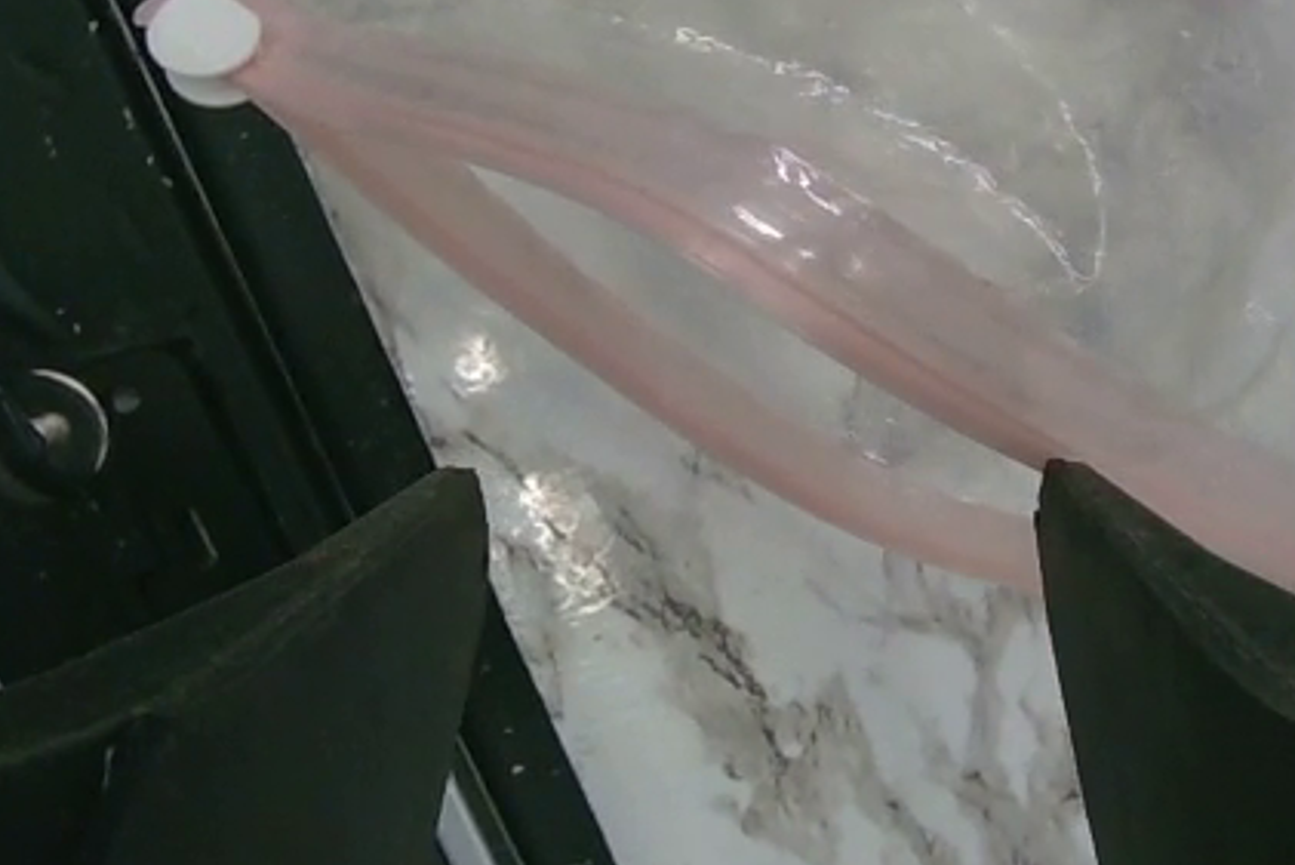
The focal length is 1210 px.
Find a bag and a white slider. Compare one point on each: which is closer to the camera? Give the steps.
Bag: at (905, 16), depth: about 27.9 cm
White slider: at (201, 35), depth: about 17.1 cm
Comparison: 17.1 < 27.9
Closer to the camera: white slider
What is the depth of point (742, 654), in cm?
29.8
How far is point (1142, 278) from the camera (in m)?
0.29
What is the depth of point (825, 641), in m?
0.30
